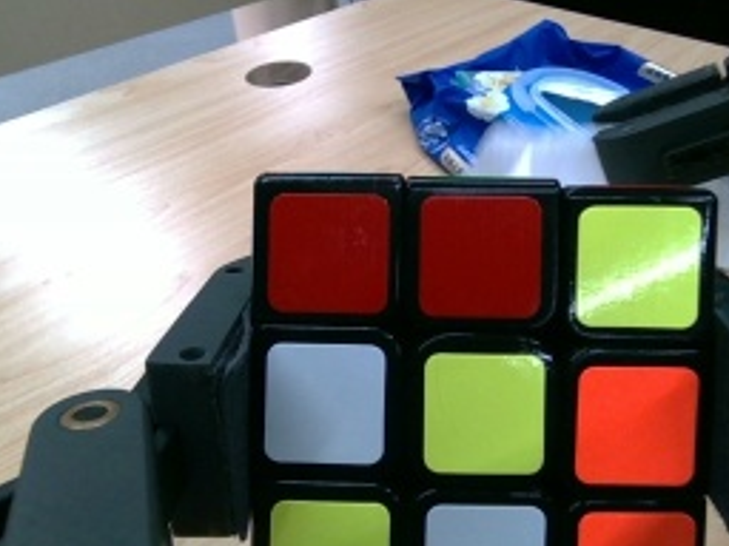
Roughly how far is the point at 622,163 from the point at 44,305 in the actual scene? Round it.

0.25 m.

Tell me how far it is between the point at 545,285 and the point at 545,368. Round it.

0.01 m.

Let me know the depth of the point at 32,467. Round it.

0.06 m.

What's the z-distance of the point at 44,305 from the camera? Round it.

0.28 m.

